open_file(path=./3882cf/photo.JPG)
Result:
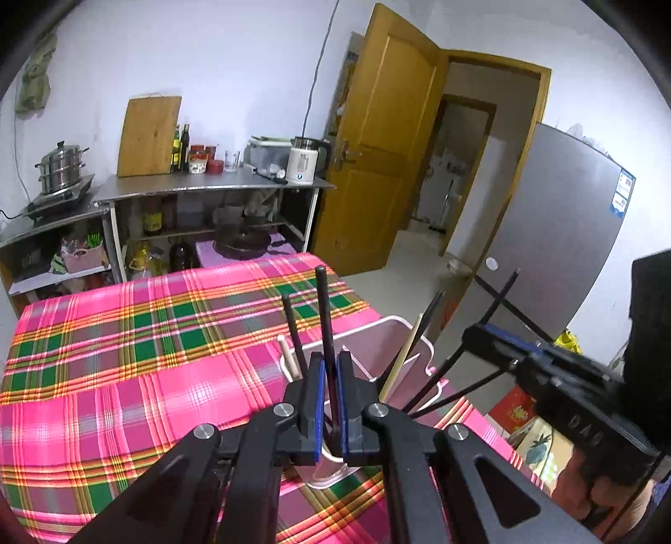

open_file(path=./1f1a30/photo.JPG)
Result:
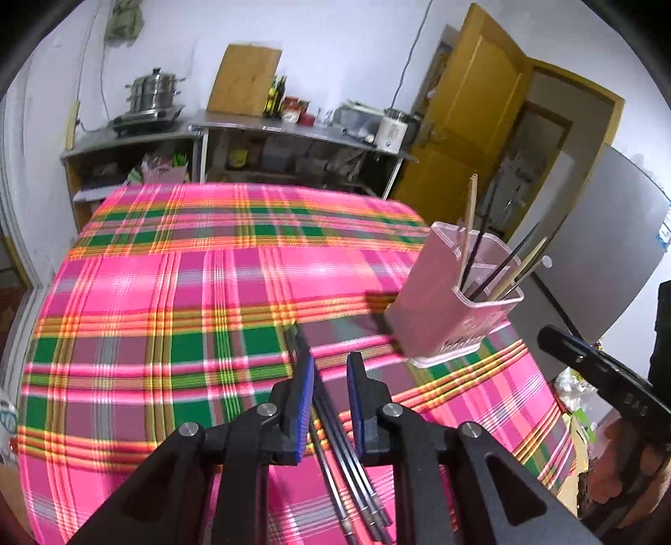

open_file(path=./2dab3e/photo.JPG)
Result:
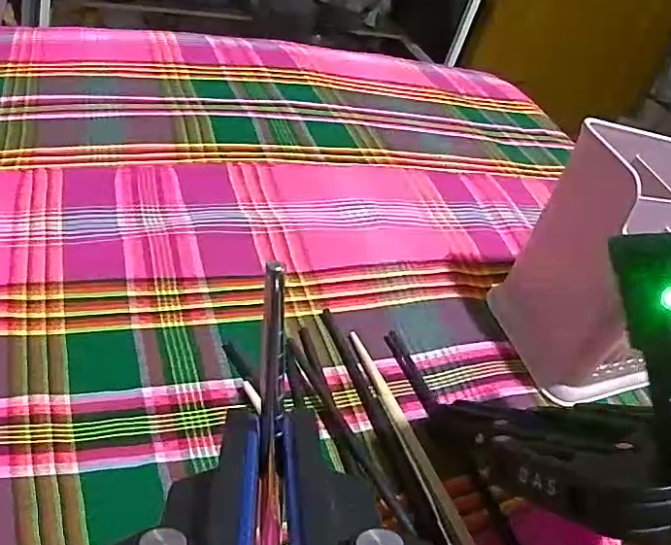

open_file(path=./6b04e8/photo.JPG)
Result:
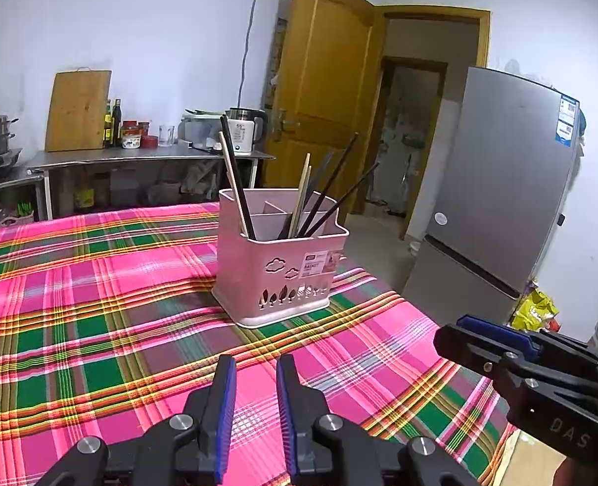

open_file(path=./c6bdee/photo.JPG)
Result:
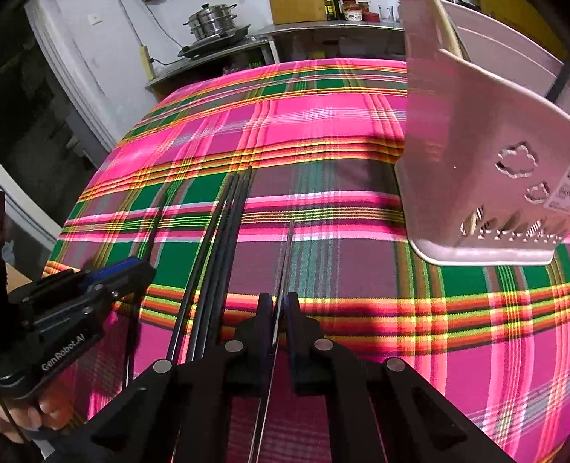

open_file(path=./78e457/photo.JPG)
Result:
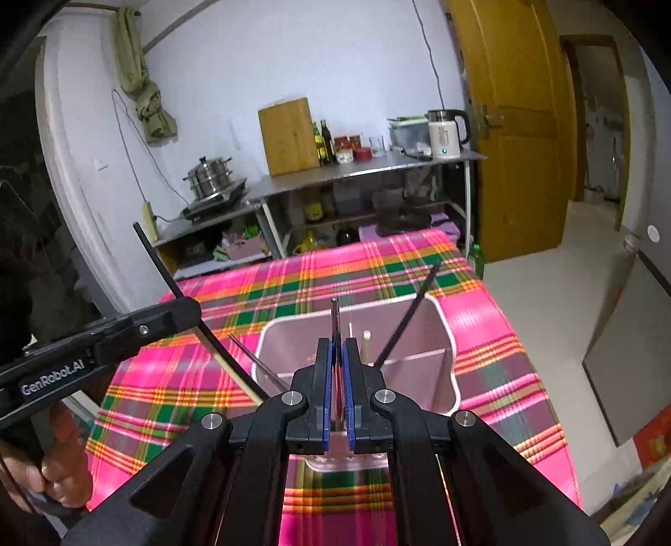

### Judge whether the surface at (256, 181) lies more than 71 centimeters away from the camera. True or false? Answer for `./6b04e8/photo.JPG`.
True

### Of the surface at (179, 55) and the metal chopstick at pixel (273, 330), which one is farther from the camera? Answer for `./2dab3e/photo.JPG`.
Probably the surface at (179, 55).

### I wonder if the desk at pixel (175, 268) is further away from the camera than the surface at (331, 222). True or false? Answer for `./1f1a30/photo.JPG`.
False

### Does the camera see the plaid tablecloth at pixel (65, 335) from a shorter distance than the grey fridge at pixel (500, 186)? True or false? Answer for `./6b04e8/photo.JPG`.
True

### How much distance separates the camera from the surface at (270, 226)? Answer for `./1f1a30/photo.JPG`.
The camera is 40.8 centimeters from the surface at (270, 226).

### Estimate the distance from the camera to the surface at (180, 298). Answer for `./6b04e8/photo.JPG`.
Somewhere near 36.3 centimeters.

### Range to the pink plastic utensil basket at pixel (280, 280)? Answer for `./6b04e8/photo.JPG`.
34.8 centimeters, roughly.

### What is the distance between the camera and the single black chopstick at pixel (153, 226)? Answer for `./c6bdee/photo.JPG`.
Estimated at 18.9 centimeters.

